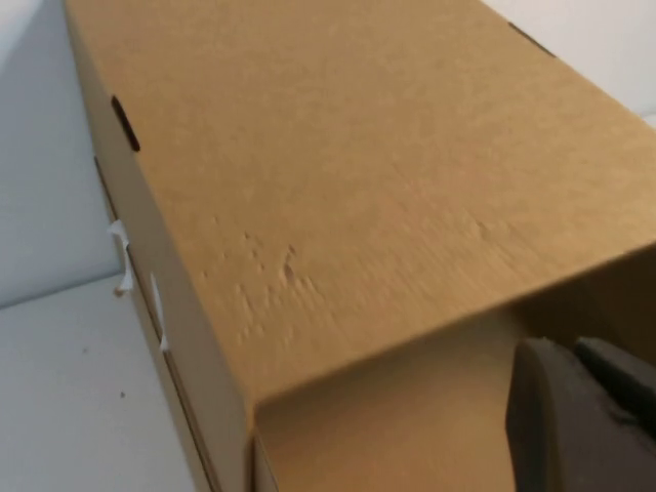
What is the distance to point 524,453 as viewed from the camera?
0.105 meters

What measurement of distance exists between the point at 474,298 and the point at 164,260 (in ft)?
0.470

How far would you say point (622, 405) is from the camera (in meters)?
0.089

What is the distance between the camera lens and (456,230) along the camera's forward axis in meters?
0.272

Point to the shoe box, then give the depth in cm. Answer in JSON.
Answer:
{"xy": [347, 194], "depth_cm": 28.5}

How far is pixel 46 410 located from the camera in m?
0.495

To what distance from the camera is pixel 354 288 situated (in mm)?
244

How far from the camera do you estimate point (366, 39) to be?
1.270 ft

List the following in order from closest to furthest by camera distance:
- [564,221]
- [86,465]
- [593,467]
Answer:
[593,467]
[564,221]
[86,465]

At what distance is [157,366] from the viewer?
516 mm

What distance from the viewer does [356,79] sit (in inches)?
13.93

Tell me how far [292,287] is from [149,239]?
11.6cm

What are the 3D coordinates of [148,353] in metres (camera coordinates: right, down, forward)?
(-0.149, 0.085, 0.538)

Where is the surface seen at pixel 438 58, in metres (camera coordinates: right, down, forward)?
(0.070, -0.117, 0.375)

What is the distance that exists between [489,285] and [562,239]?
4.6 centimetres

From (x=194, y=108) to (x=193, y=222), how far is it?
8.7 cm

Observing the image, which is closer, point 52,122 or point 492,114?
point 492,114

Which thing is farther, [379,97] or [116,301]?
[116,301]
